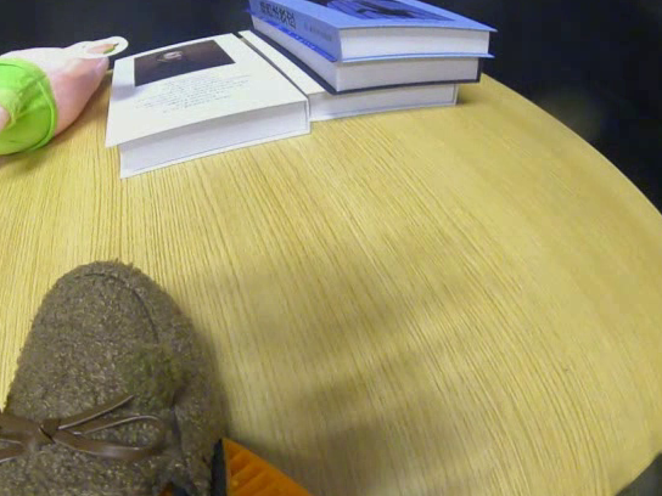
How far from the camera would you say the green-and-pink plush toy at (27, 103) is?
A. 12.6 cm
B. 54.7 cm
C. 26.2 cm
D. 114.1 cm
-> C
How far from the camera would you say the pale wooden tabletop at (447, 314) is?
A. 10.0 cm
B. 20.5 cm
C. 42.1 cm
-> B
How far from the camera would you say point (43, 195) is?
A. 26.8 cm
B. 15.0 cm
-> A
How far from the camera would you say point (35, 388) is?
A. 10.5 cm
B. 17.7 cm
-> A
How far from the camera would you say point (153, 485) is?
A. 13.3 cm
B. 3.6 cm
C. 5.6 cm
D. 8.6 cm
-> D
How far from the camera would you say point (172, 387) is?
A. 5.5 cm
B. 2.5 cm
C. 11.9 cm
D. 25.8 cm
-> C
